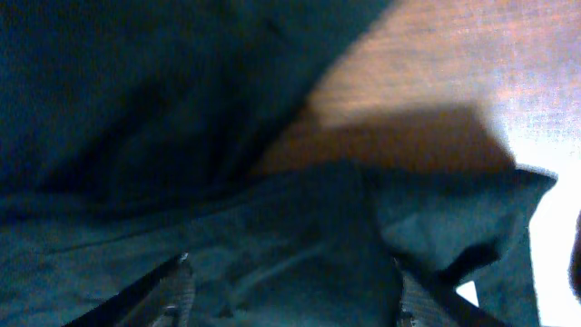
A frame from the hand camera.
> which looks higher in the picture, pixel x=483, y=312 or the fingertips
The fingertips
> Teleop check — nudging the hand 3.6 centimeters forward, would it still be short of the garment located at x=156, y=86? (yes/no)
Yes
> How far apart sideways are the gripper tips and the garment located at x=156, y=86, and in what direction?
Left: 5.9 centimeters
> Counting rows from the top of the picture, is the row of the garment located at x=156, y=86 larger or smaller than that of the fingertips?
Smaller
